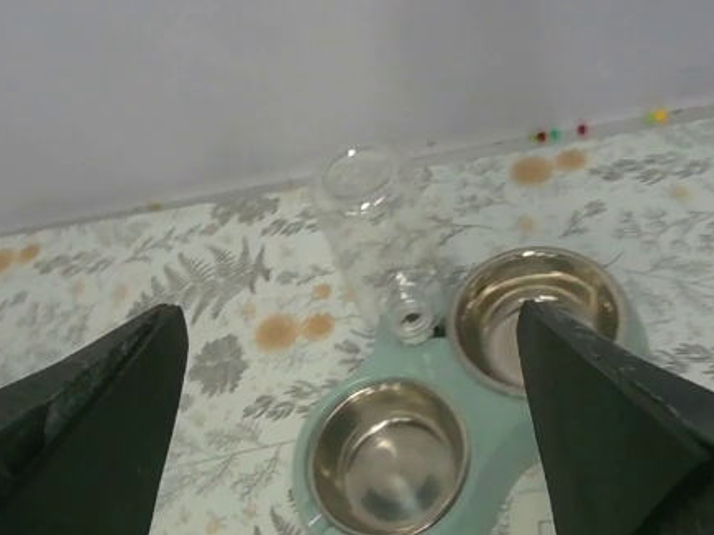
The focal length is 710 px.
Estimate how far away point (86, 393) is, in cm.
9.7
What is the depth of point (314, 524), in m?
0.494
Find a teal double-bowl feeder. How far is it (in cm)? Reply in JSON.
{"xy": [417, 443], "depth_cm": 53.2}
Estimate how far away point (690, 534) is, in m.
0.074
